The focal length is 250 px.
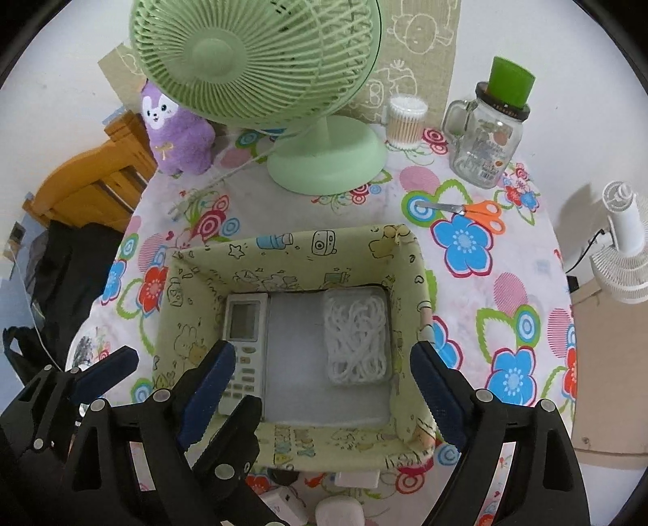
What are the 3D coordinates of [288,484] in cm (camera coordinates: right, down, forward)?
(-3.3, 20.8, 18.5)

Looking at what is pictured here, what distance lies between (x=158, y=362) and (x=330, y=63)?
248 millimetres

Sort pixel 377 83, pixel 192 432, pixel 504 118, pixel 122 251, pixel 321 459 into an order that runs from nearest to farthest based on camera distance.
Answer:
1. pixel 192 432
2. pixel 321 459
3. pixel 504 118
4. pixel 377 83
5. pixel 122 251

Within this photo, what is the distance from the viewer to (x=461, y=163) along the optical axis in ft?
0.915

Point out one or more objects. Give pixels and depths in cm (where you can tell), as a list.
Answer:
- glass jar [490, 141]
- bench [506, 324]: 21.9 cm
- fabric box [291, 259]: 18.9 cm
- green fan [324, 158]: 30.9 cm

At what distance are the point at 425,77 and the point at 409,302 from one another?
0.355 meters

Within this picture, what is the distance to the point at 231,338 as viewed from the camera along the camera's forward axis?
0.224 m

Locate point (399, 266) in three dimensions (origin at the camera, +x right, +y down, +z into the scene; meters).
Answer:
(0.058, -0.008, 0.180)

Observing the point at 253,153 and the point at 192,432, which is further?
the point at 253,153

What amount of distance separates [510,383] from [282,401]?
242 mm

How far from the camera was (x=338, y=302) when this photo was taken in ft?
0.745

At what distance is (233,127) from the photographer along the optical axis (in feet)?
1.276

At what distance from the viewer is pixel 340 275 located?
0.691 feet

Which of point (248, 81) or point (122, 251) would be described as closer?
point (248, 81)

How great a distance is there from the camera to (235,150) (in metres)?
0.378

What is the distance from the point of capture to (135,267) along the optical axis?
31.2cm

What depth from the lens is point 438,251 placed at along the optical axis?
0.261 meters

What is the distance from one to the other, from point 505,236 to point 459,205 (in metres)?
0.076
